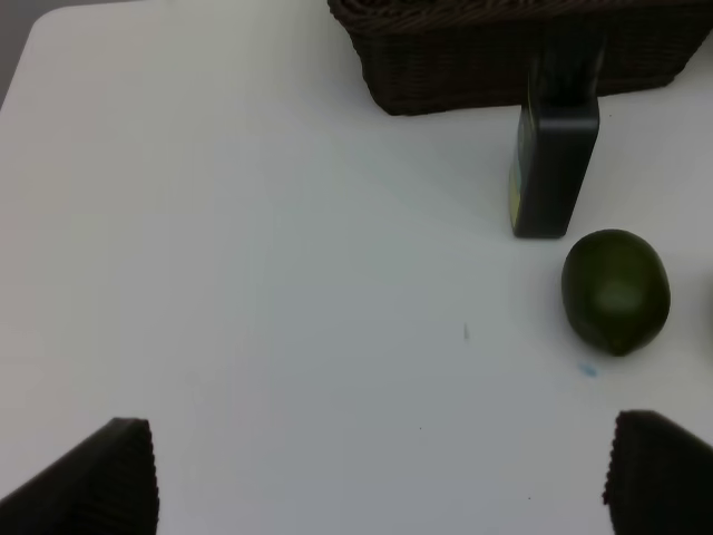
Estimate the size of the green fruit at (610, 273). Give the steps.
True span ≈ 7.2 cm
Opposite edges: (600, 231), (630, 351)
Apparent span = √((630 − 600)² + (351 − 231)²) = 124 px
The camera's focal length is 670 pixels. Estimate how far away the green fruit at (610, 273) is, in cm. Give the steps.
Distance from the camera = focal length × true span / apparent span = 670 × 7.2 / 124 = 38.9 cm
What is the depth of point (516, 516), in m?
0.35
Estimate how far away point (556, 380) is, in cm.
38.8
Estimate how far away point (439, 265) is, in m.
0.44
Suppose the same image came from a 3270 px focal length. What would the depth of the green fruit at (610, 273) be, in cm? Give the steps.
Distance from the camera = focal length × true span / apparent span = 3270 × 7.2 / 124 = 189.9 cm
